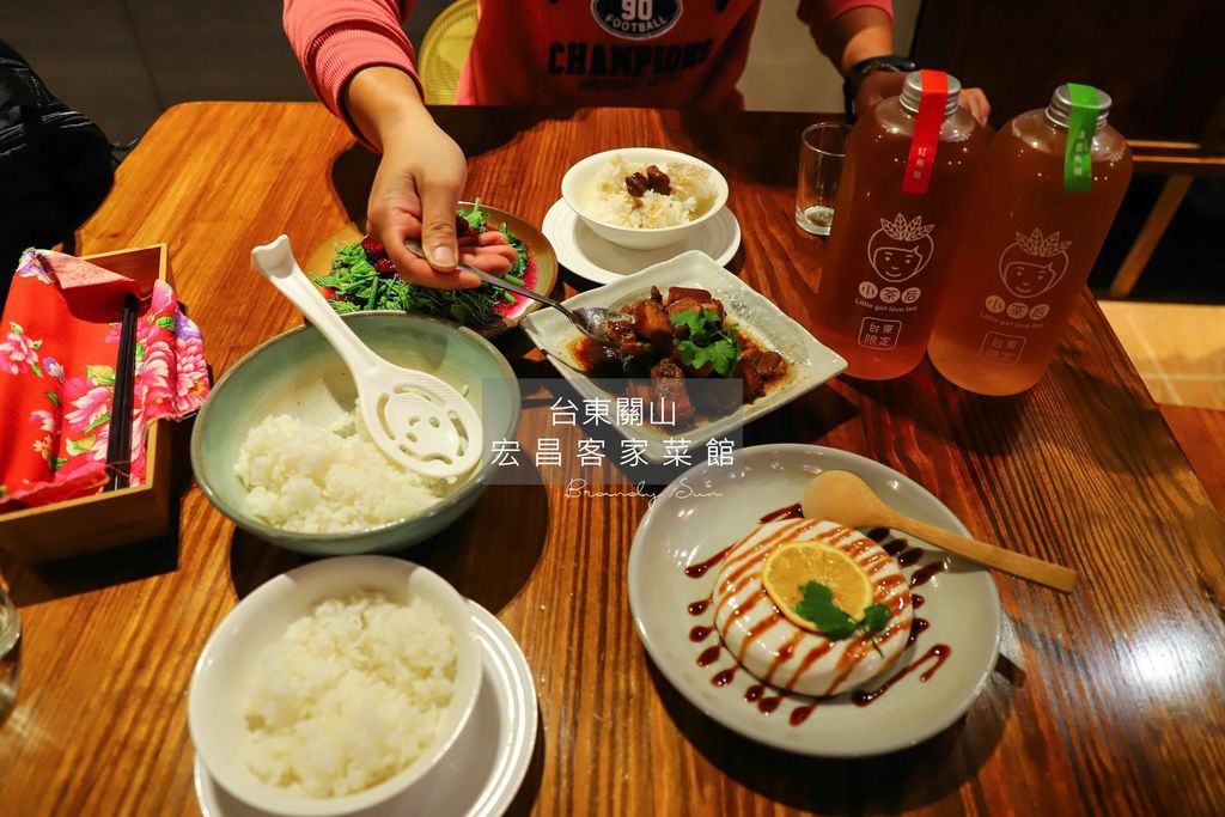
measured depth of the slotted ceramic spoon at 384,385: 21.7in
the white rectangular plate at 742,314 distance from lens: 25.6in
the wooden spoon at 877,514 camera distance: 20.4in
point-to-point distance the white round plate at 768,709–the plastic tea bottle at 1030,242: 12.3in
depth to the plastic tea bottle at 1030,242: 20.7in
range the slotted ceramic spoon at 384,385 to the bowl of white rice at 323,443: 2.4in
spatial distance the wooden spoon at 877,514 to the white rectangular plate at 742,314: 7.7in
nearest to cam (the surface at 59,126|the white round plate at 768,709): the white round plate at 768,709
